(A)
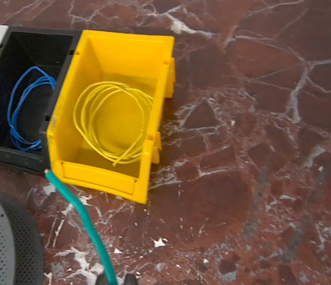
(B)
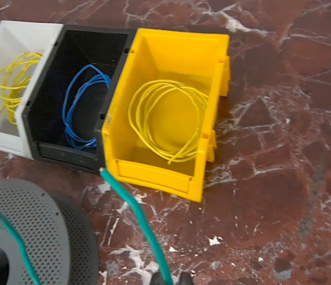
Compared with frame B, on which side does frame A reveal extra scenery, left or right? right
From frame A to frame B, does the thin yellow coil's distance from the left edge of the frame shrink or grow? grow
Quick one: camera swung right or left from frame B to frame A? right
